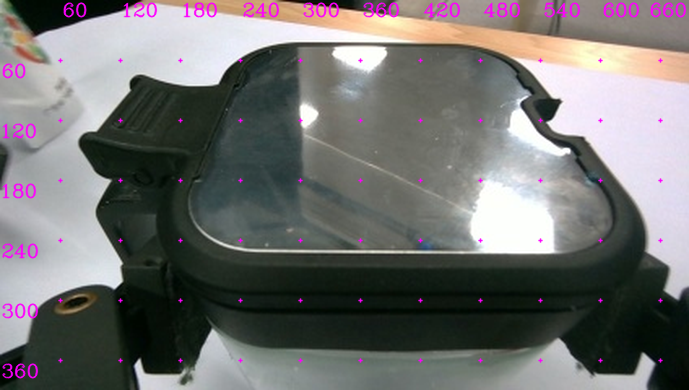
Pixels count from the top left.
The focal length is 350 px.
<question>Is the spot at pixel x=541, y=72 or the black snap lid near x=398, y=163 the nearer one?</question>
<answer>The black snap lid near x=398, y=163.</answer>
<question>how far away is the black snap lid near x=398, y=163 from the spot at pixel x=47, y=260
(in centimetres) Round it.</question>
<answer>22 centimetres.</answer>
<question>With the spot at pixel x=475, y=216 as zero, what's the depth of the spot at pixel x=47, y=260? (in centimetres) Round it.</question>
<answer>14 centimetres.</answer>
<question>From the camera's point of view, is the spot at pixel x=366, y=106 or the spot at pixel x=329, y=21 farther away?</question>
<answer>The spot at pixel x=329, y=21.</answer>
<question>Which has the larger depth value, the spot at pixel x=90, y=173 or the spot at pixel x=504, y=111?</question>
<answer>The spot at pixel x=90, y=173.</answer>
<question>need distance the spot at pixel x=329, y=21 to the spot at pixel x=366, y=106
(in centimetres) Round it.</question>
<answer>37 centimetres.</answer>
